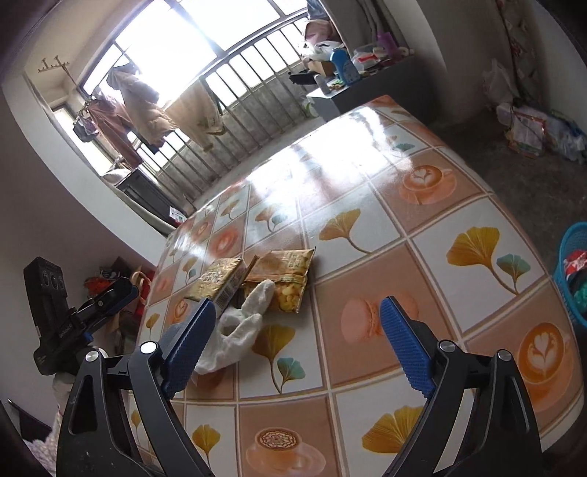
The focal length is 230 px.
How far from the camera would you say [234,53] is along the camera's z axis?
1514mm

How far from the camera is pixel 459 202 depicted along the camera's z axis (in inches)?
6.47

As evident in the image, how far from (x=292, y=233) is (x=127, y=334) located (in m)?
1.447

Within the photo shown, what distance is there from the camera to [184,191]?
243.3 cm

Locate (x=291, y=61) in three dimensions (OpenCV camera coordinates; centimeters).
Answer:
(-9.0, -174.1, 166.3)

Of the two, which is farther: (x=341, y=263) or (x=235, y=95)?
(x=235, y=95)

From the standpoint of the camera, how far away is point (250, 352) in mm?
199

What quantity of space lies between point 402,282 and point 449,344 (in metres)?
0.095

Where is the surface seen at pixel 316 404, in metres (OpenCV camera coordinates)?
(0.011, 0.122, 0.136)

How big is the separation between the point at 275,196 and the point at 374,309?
0.815 ft

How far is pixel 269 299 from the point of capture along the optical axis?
0.202 metres

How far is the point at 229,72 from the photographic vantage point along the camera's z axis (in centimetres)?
164.9

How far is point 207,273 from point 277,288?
100mm

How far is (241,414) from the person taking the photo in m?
0.158

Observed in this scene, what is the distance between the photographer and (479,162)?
670 millimetres

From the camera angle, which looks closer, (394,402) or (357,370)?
(394,402)

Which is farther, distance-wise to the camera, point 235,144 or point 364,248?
point 235,144

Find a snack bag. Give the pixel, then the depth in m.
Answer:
[290,279], 0.207 m
